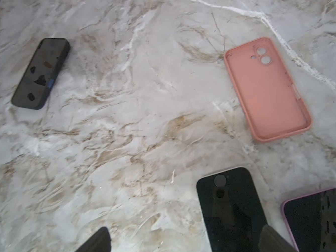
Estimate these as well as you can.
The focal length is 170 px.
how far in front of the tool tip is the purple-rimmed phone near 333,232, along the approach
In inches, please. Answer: 2.0 in
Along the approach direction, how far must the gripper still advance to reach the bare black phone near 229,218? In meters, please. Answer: 0.072 m
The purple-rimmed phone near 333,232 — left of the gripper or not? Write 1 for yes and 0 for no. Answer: 0
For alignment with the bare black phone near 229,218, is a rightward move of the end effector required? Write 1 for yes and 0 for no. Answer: 1
